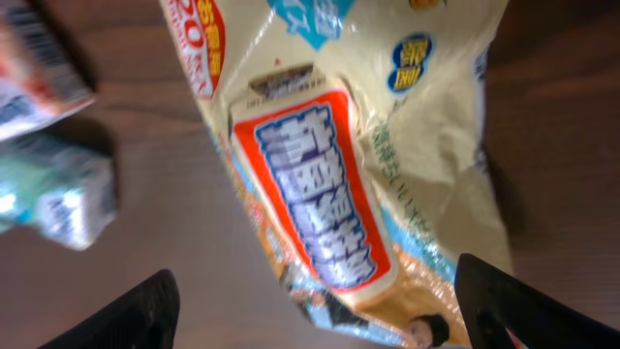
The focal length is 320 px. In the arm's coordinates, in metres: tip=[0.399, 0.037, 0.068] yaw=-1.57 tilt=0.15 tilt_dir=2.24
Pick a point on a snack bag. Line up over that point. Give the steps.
Snack bag: at (46, 93)
Going straight down, the gripper lands at: (326, 165)
Error right in the picture ≈ -0.121 m
Error up in the picture ≈ 0.040 m
Picture right, in the arm's axes = (cos(yaw), sin(yaw)) = (cos(-1.57), sin(-1.57)) = (0.001, -1.000)
Picture up, in the arm's axes = (-sin(yaw), cos(yaw)) = (1.000, 0.001)
Move = error right × picture right + error up × picture up = -0.121 × (0.001, -1.000) + 0.040 × (1.000, 0.001) = (0.040, 0.121) m
Goal = tip + move = (0.399, 0.037) + (0.040, 0.121) = (0.439, 0.158) m
Length of the move = √(0.040² + 0.121²) = 0.127 m
Lined up to begin with (within 0.02 m)? 0.127 ≥ 0.02, so no
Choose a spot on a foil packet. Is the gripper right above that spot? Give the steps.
Foil packet: at (56, 184)
Going straight down, the gripper lands at: (326, 165)
Error right in the picture ≈ -0.133 m
Error up in the picture ≈ -0.006 m
Picture right, in the arm's axes = (cos(yaw), sin(yaw)) = (cos(-1.57), sin(-1.57)) = (0.001, -1.000)
Picture up, in the arm's axes = (-sin(yaw), cos(yaw)) = (1.000, 0.001)
Move = error right × picture right + error up × picture up = -0.133 × (0.001, -1.000) + (-0.006) × (1.000, 0.001) = (-0.006, 0.133) m
Goal = tip + move = (0.399, 0.037) + (-0.006, 0.133) = (0.393, 0.170) m
Length of the move = √((-0.006)² + 0.133²) = 0.133 m
Lined up (within 0.02 m)? 0.133 ≥ 0.02, so no
